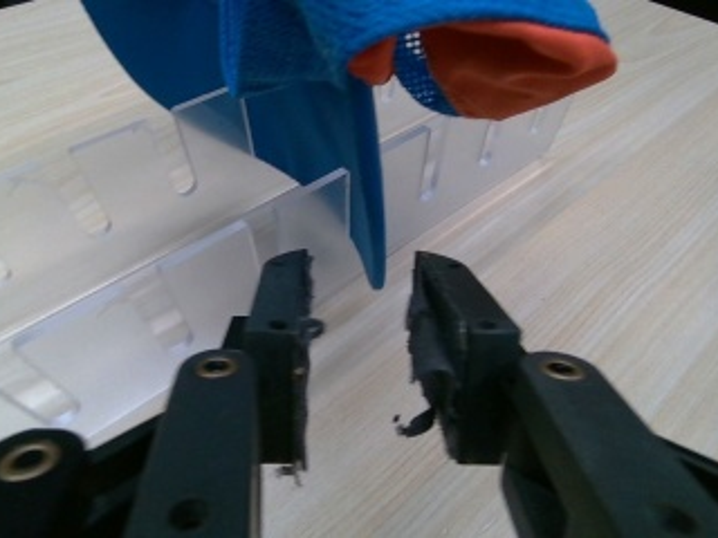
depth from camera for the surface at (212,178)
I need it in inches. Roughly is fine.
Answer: 8 in.
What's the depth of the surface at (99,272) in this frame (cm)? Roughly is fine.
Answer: 19 cm.
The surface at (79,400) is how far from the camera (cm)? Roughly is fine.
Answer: 14 cm.
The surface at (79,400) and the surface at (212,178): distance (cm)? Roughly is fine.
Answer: 10 cm.
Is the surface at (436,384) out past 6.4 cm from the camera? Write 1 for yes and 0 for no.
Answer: 1
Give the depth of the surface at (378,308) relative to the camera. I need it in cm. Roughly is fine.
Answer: 20 cm.
